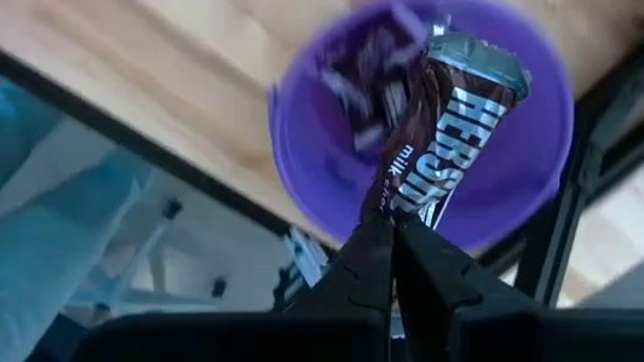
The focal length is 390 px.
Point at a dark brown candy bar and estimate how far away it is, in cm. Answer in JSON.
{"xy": [469, 81], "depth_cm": 9.2}
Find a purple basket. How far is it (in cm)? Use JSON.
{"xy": [510, 182], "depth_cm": 22.8}
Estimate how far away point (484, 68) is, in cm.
9.4
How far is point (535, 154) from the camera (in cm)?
21.2
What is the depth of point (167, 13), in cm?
27.4
